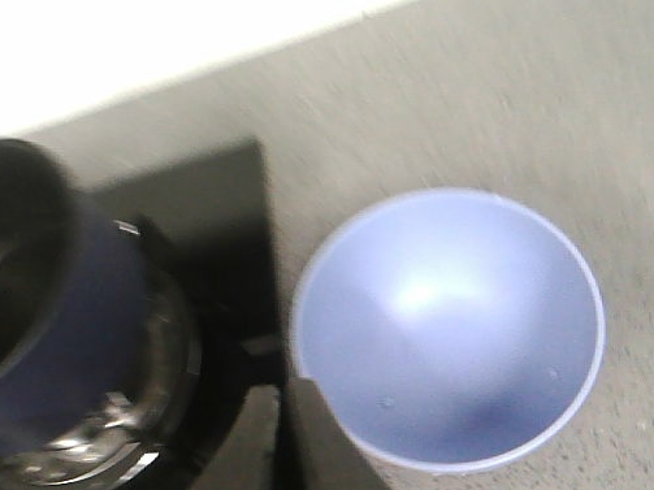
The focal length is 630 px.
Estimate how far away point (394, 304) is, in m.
0.388
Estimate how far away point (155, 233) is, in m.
0.443
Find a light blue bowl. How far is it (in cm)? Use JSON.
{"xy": [447, 322], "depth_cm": 38.1}
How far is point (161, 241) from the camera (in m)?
0.454
